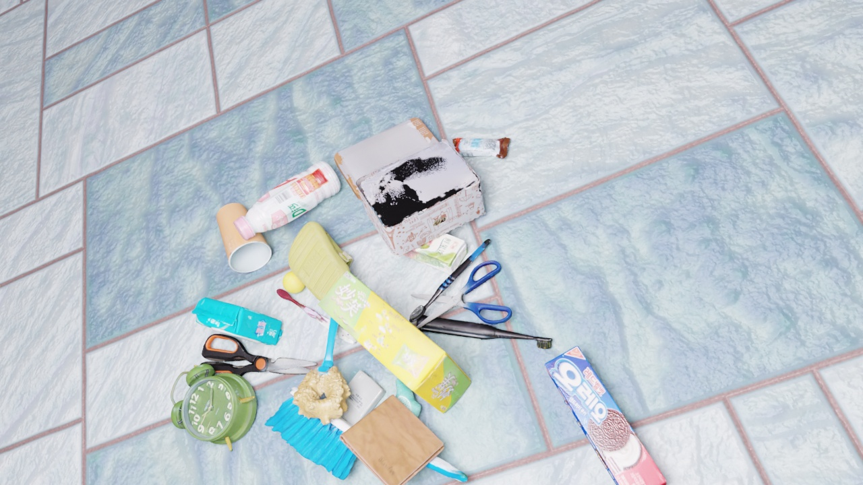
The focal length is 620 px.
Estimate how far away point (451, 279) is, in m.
0.978
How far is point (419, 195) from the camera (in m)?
1.009
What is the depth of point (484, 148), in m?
1.066
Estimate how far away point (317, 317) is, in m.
1.055
